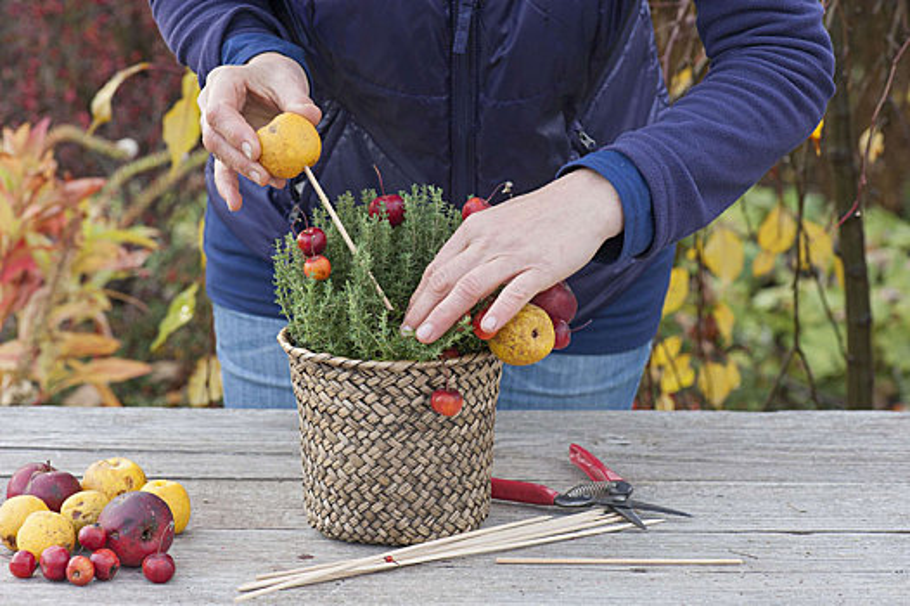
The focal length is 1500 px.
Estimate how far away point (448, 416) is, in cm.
129.4
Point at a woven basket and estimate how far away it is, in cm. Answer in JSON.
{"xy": [393, 445], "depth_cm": 130.0}
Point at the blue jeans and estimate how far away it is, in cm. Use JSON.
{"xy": [518, 385], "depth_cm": 171.9}
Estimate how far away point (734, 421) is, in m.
1.629
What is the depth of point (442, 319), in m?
1.240
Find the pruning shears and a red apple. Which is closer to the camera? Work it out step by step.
Pruning shears: pixel (583, 492), depth ≈ 139.7 cm
Red apple: pixel (137, 527), depth ≈ 126.6 cm
Depths: 126.6 < 139.7
Closer: red apple
